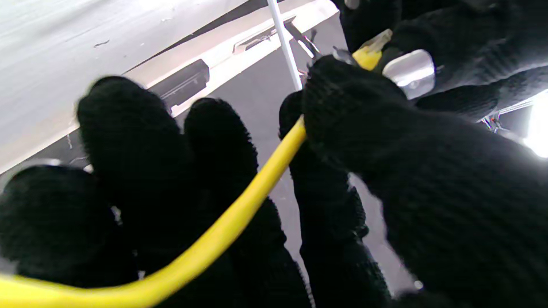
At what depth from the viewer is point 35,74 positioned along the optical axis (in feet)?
0.945

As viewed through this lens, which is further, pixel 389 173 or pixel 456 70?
pixel 456 70

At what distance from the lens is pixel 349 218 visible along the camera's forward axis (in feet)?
0.385

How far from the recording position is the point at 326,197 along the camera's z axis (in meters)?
0.114

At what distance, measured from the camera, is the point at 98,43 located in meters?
0.325

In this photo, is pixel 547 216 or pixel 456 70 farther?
pixel 456 70

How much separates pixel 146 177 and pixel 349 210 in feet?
0.240

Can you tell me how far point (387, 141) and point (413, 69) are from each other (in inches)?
1.34

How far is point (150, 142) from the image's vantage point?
7.5 cm

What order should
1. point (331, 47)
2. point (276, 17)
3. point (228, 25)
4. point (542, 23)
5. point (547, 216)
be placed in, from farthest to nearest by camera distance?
point (331, 47)
point (228, 25)
point (276, 17)
point (542, 23)
point (547, 216)

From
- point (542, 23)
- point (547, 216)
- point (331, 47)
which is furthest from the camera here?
point (331, 47)

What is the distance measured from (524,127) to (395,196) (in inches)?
189.04

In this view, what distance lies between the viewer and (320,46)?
32.07 inches

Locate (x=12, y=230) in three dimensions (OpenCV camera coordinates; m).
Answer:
(-0.052, 0.015, 0.065)

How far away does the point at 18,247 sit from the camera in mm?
65

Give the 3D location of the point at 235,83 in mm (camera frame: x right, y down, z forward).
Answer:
(-73, -135, 599)

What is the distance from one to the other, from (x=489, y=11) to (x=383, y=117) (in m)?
0.047

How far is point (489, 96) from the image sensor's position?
11.9 cm

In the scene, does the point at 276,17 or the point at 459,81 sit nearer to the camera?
the point at 459,81

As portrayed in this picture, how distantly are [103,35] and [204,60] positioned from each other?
0.264 metres

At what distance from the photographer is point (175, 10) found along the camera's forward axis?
0.400 m

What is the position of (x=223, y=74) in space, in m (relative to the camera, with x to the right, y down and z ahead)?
(-0.094, -0.151, 0.591)

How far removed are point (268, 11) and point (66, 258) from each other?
2.434 feet
